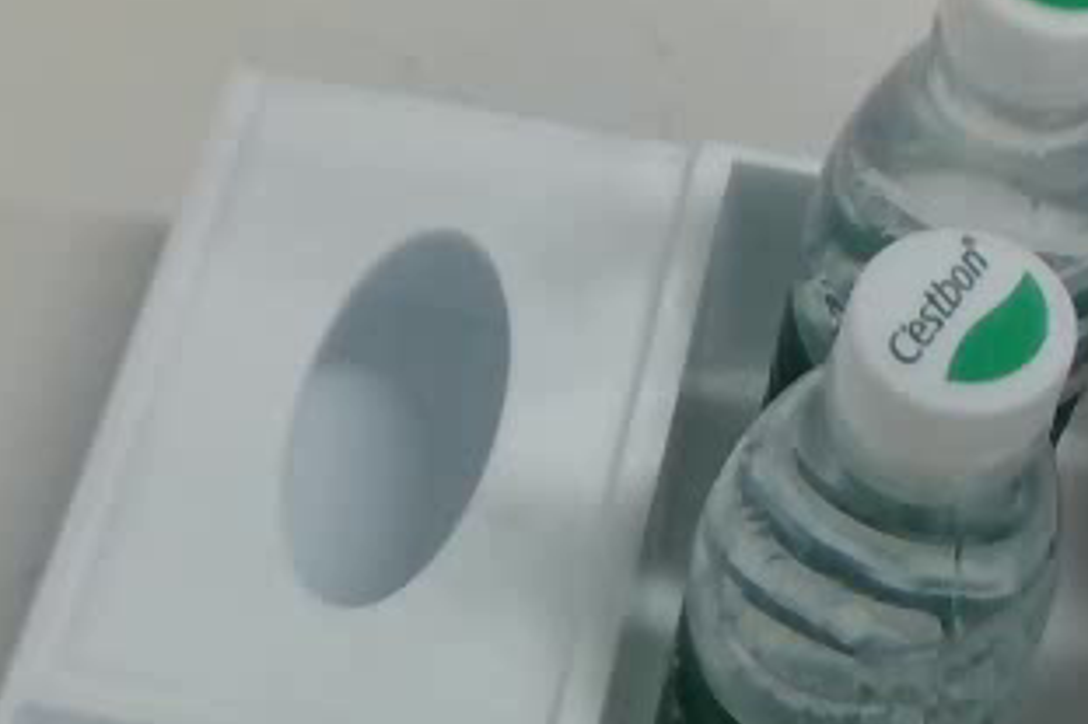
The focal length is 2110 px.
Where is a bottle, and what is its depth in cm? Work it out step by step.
Location: (872, 564)
Edge pixels: (698, 543), (1043, 619)
Apparent size = sqrt((1043 - 698)**2 + (619 - 543)**2) = 353 px
Actual size ~ 5.5 cm
Distance from the camera = focal length * actual size / apparent size = 2110 * 5.5 / 353 = 32.9 cm
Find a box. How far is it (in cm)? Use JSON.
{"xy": [439, 389], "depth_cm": 42.6}
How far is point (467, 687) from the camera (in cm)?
38.3
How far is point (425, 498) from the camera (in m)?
0.41
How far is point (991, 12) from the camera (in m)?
0.31
